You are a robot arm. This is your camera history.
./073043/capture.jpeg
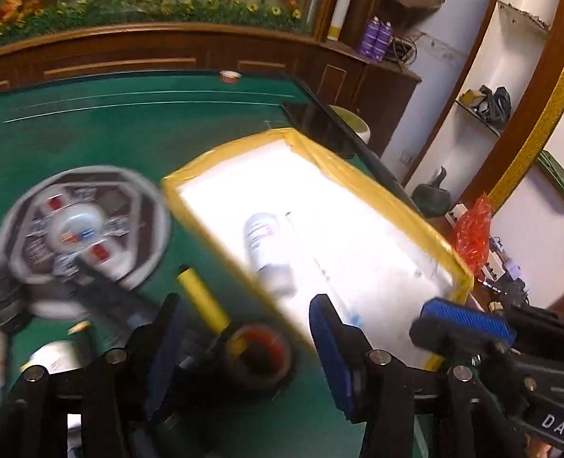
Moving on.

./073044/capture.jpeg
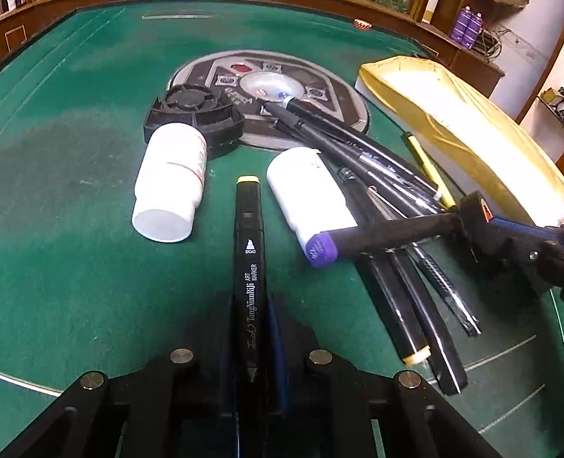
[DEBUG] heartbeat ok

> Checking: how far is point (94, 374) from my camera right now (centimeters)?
The depth is 6.2 cm.
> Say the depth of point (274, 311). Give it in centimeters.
Depth: 10.9 cm.
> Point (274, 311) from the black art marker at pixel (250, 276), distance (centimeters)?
Estimated: 2.2 cm.
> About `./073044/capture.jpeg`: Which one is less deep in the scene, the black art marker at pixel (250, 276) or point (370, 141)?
The black art marker at pixel (250, 276) sits closer.
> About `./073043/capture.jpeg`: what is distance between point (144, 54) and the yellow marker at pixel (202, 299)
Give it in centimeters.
Somewhere around 116.0 cm.
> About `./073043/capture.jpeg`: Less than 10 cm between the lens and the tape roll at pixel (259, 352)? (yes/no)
no
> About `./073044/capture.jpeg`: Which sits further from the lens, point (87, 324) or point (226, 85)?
The farther one is point (226, 85).
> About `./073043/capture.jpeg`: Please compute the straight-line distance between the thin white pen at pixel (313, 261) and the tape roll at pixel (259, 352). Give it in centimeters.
Close to 10.9 cm.
